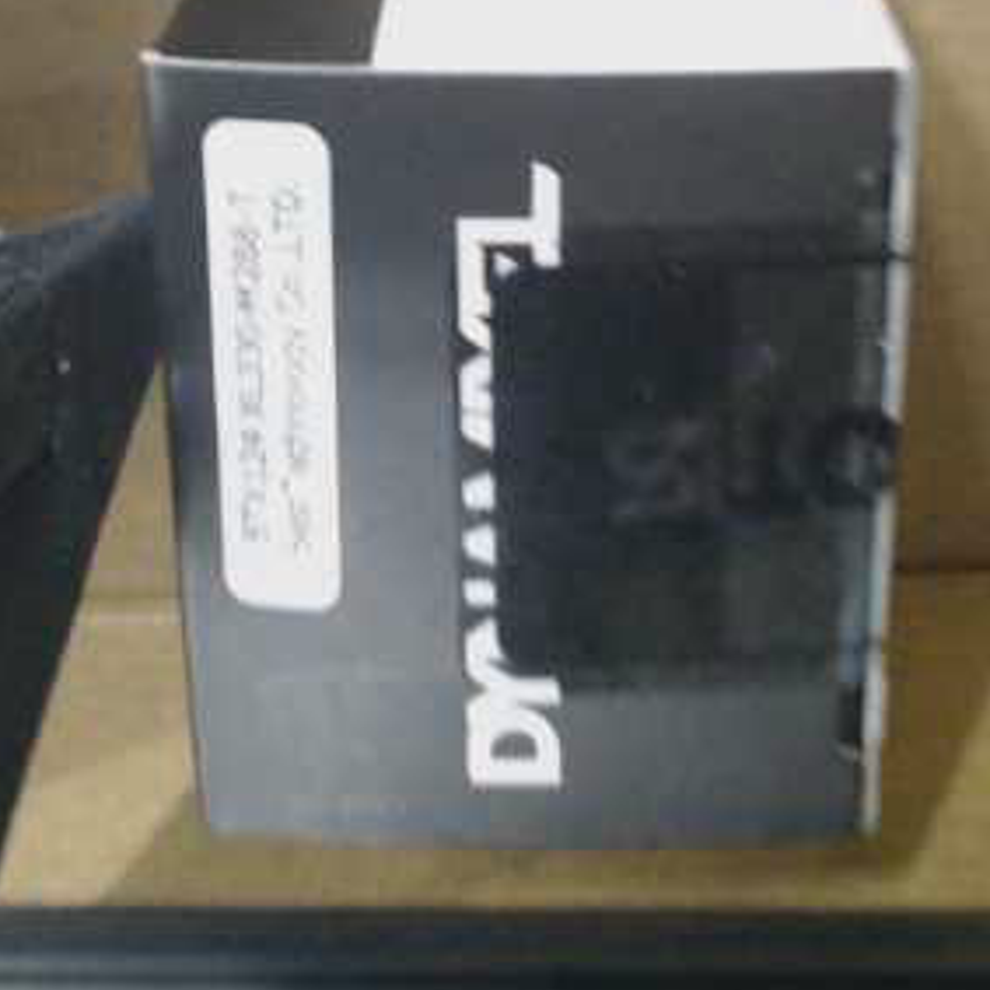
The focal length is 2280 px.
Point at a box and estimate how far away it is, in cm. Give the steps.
Position in the image: (533, 152)
Endpoints: (173, 353), (900, 353)
Size in the image = 900 - 173 = 727 px
Actual size: about 4.5 cm
Distance from the camera = focal length * actual size / size in the image = 2280 * 4.5 / 727 = 14.1 cm
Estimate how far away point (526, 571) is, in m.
0.146
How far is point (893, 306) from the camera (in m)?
0.138
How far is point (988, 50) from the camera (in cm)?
19.0
